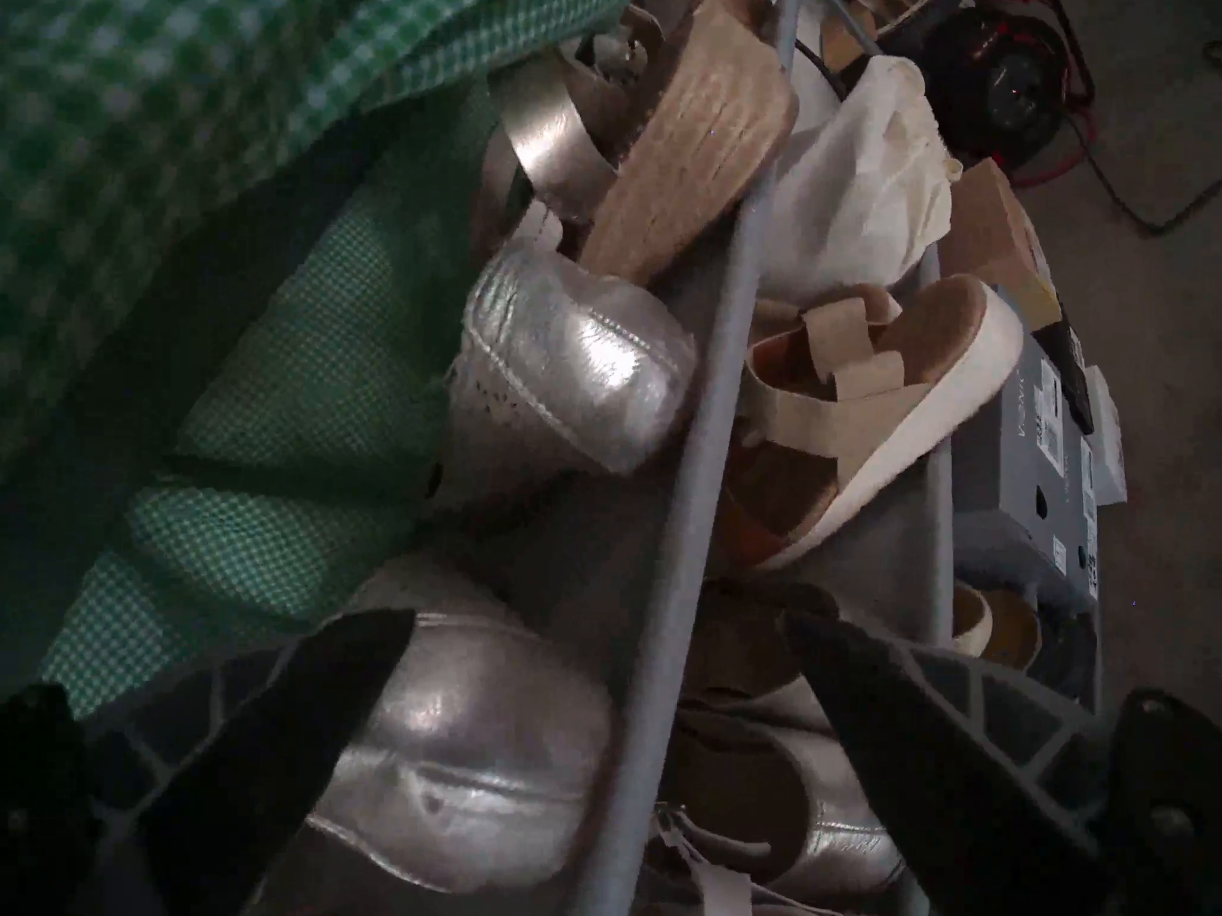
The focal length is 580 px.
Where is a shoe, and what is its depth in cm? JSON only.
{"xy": [847, 398], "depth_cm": 28.8}
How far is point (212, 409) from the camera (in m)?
0.326
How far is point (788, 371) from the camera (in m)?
0.357
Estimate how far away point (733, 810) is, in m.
0.236
